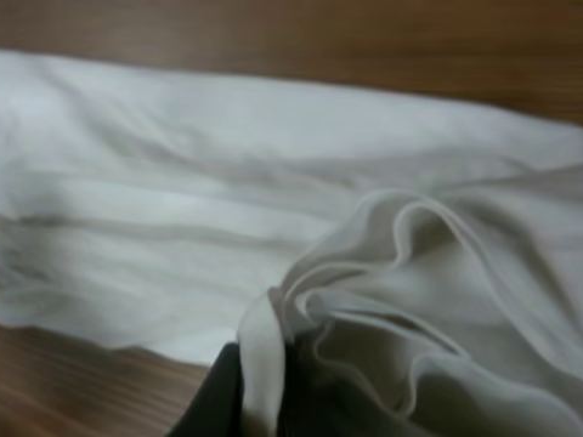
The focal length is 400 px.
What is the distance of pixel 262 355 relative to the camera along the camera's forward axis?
8.1 centimetres

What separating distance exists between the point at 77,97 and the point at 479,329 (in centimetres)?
27.9

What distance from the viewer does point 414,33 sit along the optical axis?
19.4 centimetres

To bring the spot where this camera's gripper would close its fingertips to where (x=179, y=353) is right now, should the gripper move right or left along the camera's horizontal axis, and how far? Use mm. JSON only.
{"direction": "left", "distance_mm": 66}

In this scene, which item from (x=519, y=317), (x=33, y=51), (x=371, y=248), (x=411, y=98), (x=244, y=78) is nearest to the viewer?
(x=519, y=317)

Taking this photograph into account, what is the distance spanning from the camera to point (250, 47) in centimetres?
22.1

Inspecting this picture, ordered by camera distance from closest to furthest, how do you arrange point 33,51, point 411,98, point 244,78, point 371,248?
point 371,248 < point 411,98 < point 244,78 < point 33,51

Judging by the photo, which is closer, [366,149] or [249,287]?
[366,149]

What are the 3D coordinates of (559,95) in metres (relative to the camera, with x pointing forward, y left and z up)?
(0.180, -0.115, 0.053)

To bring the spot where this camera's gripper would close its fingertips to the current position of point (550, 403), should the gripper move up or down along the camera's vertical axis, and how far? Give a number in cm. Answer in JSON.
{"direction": "down", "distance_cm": 3.0}

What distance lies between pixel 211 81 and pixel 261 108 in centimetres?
3.7

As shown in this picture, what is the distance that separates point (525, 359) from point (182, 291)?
0.610 ft

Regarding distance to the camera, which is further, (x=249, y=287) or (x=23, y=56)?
(x=23, y=56)

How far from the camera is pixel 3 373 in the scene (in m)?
0.324

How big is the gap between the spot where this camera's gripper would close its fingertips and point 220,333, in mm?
161

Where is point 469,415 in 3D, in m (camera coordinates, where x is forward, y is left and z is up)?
(0.156, -0.067, -0.075)

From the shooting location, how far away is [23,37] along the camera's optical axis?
275mm

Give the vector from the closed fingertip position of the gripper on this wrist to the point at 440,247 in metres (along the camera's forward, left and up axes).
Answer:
(0.062, -0.066, 0.024)

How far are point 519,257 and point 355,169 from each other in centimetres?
8.9

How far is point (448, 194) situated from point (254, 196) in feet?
0.356

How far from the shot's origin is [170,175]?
0.246 meters

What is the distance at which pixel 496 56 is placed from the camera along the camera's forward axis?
0.185m

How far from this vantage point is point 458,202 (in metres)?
0.157

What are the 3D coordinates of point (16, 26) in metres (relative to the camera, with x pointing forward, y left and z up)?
(0.277, 0.208, 0.146)

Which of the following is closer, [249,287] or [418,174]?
[418,174]

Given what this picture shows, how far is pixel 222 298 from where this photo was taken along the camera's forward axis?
9.56 inches

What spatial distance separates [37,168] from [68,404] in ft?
0.626
